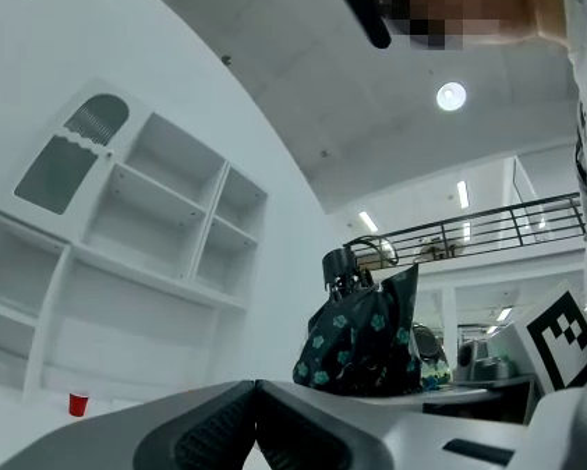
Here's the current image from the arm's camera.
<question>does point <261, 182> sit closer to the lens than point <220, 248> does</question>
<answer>No</answer>
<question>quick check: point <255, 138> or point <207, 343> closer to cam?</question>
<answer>Point <207, 343></answer>
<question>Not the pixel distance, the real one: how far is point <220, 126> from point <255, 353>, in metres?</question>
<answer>Roughly 1.58 m</answer>
